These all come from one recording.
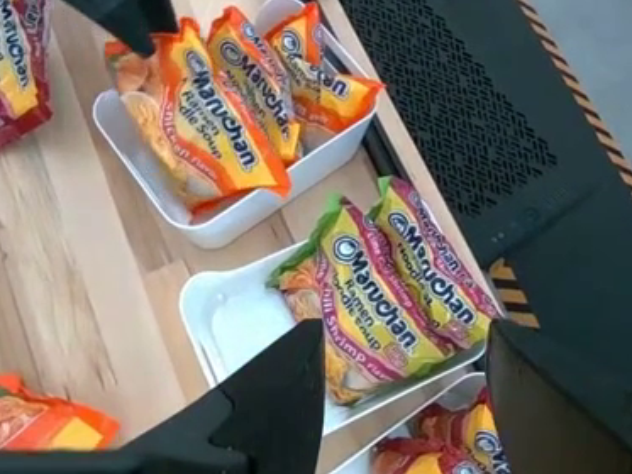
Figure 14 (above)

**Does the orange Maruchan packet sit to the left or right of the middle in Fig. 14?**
left

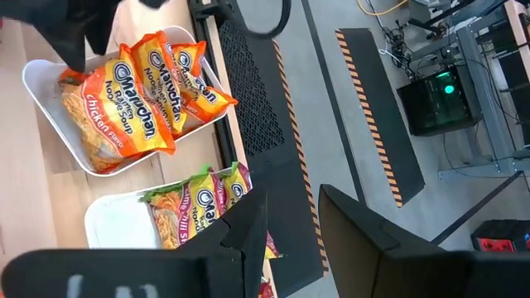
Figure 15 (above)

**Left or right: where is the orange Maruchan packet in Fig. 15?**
left

